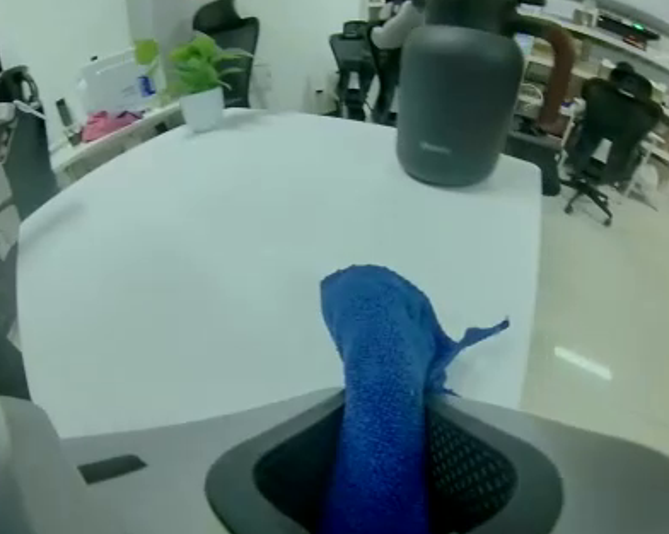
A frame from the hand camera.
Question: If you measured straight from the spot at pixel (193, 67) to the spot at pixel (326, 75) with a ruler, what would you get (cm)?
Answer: ~285.6 centimeters

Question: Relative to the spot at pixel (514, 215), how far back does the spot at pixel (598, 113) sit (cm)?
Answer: ~72.8 centimeters

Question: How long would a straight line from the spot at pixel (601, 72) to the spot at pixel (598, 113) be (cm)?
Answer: ~115.9 centimeters

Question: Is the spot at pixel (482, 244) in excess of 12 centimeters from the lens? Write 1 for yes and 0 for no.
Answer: 1

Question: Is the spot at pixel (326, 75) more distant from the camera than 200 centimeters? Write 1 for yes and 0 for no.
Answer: 1

